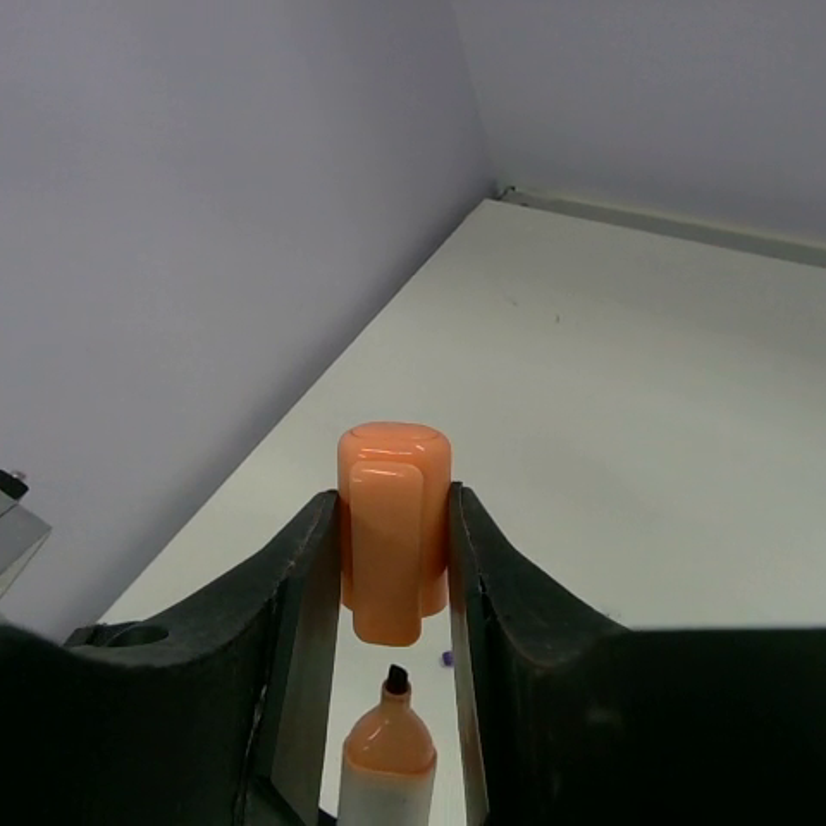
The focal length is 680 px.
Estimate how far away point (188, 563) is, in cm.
58.3
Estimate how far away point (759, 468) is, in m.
0.478
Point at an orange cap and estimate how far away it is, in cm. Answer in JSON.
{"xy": [394, 465], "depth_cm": 13.1}
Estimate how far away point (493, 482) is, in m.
0.540
